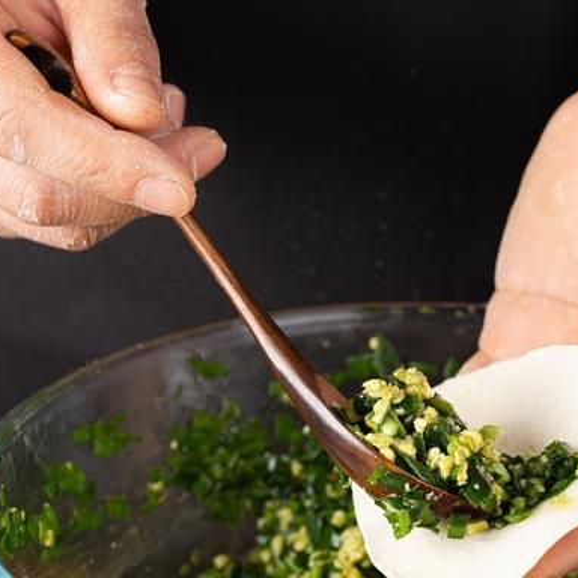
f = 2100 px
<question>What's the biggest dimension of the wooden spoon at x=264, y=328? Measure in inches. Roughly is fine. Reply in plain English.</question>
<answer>It measures roughly 7 inches.</answer>
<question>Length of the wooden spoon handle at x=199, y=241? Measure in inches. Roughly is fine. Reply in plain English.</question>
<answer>Approximately 5 inches.</answer>
